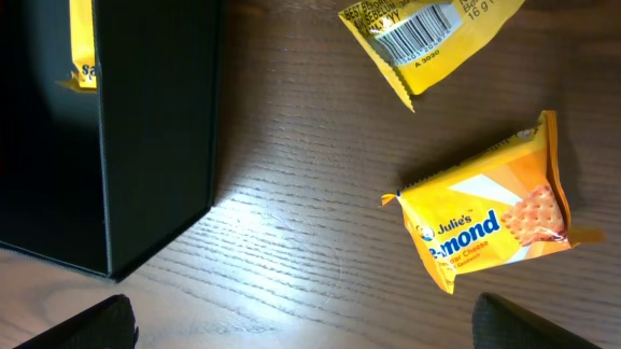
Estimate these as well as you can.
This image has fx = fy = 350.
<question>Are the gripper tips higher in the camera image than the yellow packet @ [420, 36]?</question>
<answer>No.</answer>
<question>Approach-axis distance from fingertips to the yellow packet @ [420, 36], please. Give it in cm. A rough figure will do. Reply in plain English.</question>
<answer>7 centimeters along the approach axis.</answer>
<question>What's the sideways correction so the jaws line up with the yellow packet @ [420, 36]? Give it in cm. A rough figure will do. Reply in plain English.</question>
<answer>Approximately 4 centimeters right.</answer>
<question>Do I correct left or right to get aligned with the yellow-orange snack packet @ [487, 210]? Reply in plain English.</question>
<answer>Confirmed: right.</answer>
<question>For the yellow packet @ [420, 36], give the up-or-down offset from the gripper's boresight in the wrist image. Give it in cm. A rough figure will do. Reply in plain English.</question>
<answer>The yellow packet @ [420, 36] is 7 centimeters up.</answer>
